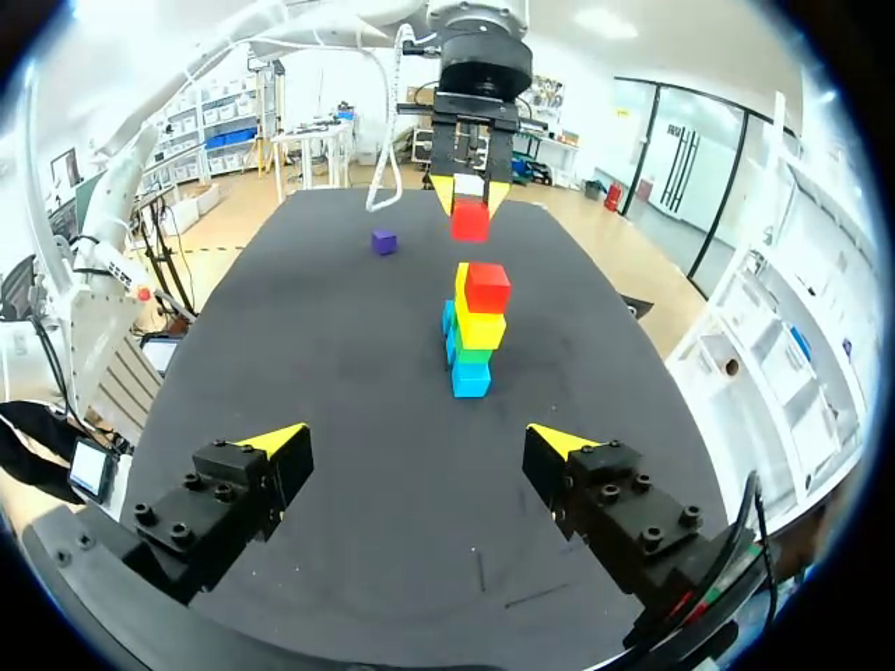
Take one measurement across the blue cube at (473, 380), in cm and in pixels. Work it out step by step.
Real size ≈ 3.5 cm
Opposite edges: (452, 380), (490, 380)
Apparent size = 490 − 452 = 38 px
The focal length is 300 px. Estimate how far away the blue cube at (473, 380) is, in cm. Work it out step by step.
Distance = focal length × real size ÷ apparent size = 300 × 3.5 ÷ 38 = 27.6 cm
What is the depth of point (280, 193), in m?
2.07
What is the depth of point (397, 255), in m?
0.46
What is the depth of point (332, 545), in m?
0.17
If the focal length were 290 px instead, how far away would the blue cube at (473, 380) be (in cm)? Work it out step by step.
Distance = focal length × real size ÷ apparent size = 290 × 3.5 ÷ 38 = 26.7 cm
